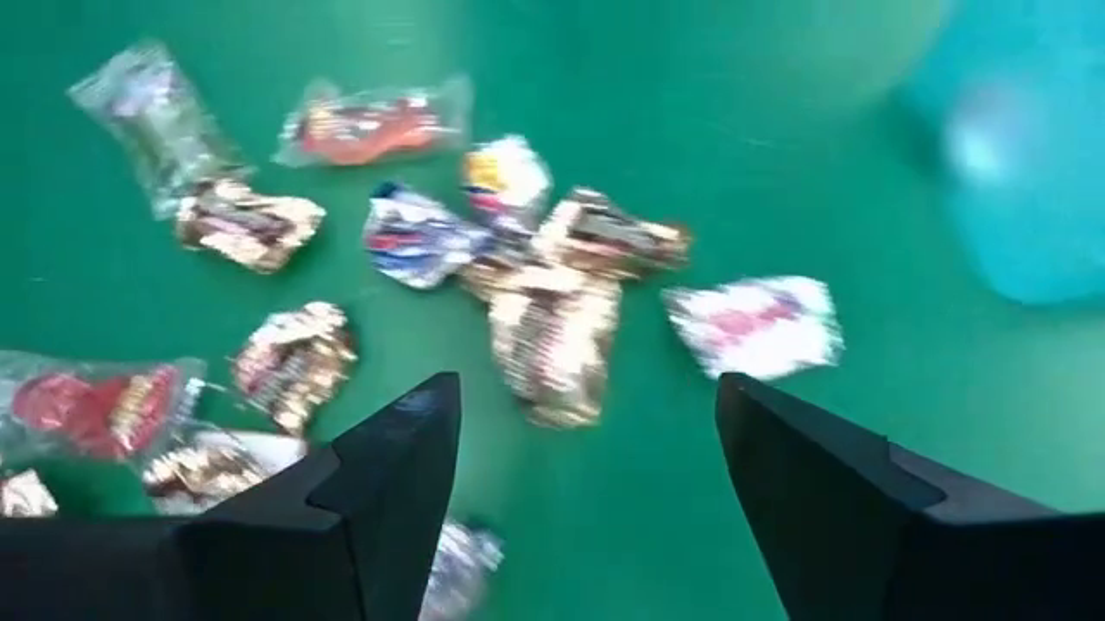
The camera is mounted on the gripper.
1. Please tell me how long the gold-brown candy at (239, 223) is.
4.7 cm
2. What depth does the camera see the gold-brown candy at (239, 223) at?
19.2 cm
